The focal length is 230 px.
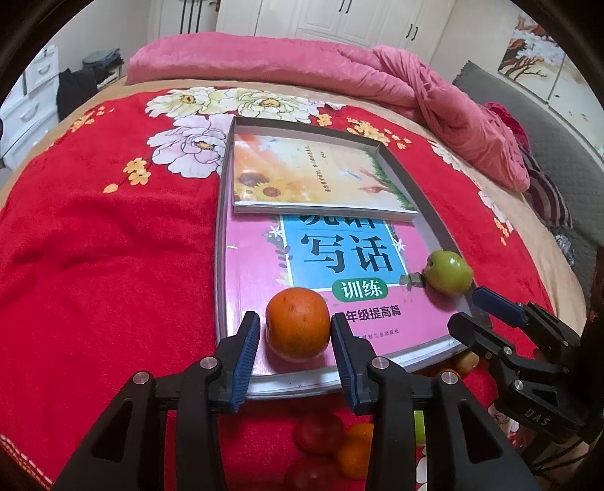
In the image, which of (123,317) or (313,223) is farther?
(313,223)

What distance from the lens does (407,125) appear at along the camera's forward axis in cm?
52.4

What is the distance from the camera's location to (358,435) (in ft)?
0.35

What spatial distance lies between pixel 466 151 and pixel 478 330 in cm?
66.3

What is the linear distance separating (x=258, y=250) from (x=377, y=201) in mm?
143

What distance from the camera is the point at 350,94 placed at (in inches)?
22.12

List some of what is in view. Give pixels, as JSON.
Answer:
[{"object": "red floral blanket", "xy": [94, 234]}]

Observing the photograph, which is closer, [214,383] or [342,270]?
[214,383]

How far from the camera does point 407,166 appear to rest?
326 mm

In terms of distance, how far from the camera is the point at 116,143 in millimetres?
205

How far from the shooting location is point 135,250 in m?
0.16

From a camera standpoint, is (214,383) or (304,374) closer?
(214,383)

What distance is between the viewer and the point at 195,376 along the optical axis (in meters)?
0.07

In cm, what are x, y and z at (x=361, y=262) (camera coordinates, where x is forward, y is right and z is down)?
(19.5, 5.5, 0.4)

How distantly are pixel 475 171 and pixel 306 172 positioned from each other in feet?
2.01

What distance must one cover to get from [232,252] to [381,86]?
0.71 metres

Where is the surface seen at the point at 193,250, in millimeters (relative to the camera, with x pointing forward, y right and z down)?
(165, -79, -6)

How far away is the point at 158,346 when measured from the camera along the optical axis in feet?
0.40
